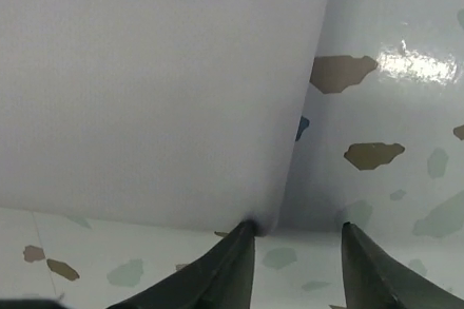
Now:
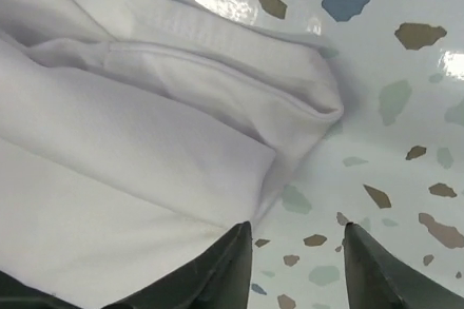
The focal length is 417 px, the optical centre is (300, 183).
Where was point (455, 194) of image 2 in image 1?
hidden
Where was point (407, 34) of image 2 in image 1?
[359, 155]
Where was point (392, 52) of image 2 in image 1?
[344, 174]
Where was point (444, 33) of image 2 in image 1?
[402, 149]
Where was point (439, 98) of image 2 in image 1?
[403, 214]
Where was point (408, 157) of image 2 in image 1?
hidden
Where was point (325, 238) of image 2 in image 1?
out of view
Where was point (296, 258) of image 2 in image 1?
out of view
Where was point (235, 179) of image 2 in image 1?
out of view
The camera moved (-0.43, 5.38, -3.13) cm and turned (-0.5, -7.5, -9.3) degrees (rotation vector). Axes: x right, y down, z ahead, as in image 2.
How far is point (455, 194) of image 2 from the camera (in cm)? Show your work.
In image 1: hidden, so can't triangulate
Estimated depth ≈ 20.1 cm
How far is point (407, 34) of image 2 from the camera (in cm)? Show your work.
In image 1: (359, 155)
Lens distortion: small
Without the rotation = (359, 155) rotated by (0.5, 7.5, 9.3) degrees = (420, 165)
Shift in y = 165 − 34 = 131 px
Pixels from centre = 165 − 183 = -18 px
Depth = (focal length × move down − pixels from centre × move ahead) / shift = (417 × 5.38 − (-18) × (-3.13)) / 131 = (2243.46 − 56.34) / 131 = 2187.12 / 131 = 16.7 cm
